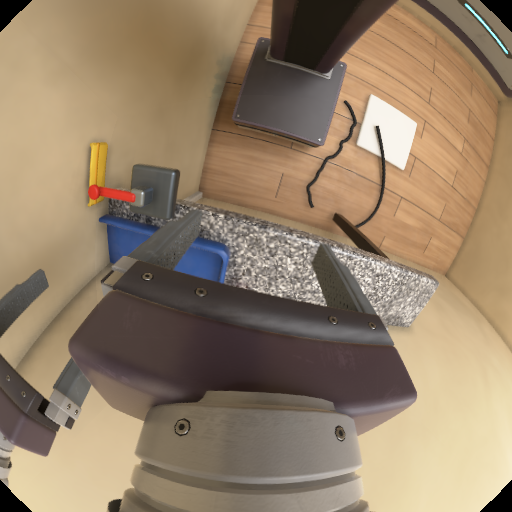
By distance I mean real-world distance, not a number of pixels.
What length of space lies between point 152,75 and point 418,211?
5.003 feet

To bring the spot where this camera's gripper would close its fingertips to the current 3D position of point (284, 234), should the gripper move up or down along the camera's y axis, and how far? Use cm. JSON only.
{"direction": "up", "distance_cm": 2.4}

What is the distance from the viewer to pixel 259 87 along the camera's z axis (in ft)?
2.035

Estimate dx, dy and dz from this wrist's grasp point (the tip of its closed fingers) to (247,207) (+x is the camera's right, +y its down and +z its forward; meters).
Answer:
(-0.050, -0.251, 0.922)

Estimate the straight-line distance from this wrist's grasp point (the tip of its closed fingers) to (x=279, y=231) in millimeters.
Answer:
198

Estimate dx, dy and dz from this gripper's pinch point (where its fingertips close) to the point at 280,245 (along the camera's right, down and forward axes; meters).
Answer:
(0.043, -0.004, 0.201)

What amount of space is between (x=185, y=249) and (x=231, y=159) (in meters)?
0.977

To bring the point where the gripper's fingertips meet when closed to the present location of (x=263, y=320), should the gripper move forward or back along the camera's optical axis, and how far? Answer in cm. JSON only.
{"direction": "back", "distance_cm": 12.1}

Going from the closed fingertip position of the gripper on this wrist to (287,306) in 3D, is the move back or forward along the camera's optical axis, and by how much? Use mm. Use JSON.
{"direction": "back", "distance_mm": 111}

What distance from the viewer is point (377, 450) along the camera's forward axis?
17.7 cm

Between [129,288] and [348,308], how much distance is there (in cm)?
11.4

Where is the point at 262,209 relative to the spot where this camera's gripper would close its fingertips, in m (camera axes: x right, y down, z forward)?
(0.033, -0.241, 0.925)

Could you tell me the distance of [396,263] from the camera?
42.5 cm

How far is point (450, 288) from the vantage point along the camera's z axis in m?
1.015

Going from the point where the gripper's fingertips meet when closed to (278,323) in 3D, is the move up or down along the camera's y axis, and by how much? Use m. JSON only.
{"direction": "down", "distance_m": 0.038}

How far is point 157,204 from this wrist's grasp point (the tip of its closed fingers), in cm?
22.4

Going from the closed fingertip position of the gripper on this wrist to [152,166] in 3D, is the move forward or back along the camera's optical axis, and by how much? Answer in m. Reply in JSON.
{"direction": "forward", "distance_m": 0.102}

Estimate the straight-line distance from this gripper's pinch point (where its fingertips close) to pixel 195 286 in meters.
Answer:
0.121

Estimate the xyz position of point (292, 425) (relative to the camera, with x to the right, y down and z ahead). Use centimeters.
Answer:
(0.7, 3.1, 2.8)

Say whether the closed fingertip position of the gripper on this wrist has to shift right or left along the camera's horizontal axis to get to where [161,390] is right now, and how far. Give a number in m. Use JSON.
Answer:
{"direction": "left", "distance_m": 0.024}
